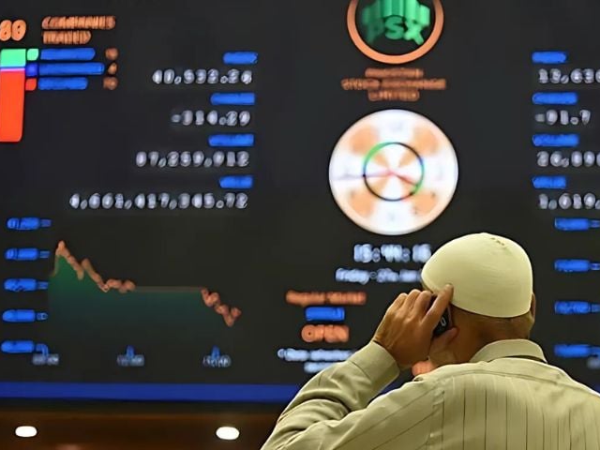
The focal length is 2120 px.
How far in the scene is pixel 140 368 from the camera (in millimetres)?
5031

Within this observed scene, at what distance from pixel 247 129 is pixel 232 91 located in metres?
0.12

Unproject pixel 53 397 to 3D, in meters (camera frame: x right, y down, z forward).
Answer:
(-0.58, 0.41, 5.03)

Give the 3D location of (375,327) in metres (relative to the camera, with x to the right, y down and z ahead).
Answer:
(0.18, 0.24, 4.96)

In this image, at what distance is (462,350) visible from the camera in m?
2.89

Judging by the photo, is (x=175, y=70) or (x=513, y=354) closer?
(x=513, y=354)

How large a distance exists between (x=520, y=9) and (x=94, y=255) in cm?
123

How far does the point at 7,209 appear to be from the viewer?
5302 millimetres

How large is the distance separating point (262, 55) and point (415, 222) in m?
0.63

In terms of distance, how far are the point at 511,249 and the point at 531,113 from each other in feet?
7.49

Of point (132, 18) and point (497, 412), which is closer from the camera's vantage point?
point (497, 412)

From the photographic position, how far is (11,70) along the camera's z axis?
5.47m

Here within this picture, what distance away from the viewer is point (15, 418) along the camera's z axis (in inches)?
201

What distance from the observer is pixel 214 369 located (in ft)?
16.4

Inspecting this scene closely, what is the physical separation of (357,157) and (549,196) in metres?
0.48

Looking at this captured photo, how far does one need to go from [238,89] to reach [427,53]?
48 centimetres

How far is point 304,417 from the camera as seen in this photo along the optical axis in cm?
286

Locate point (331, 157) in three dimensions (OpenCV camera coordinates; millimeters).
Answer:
(77, -165, 5210)

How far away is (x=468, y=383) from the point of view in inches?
105

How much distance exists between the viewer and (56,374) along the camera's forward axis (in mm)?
5055

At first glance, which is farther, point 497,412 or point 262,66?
point 262,66
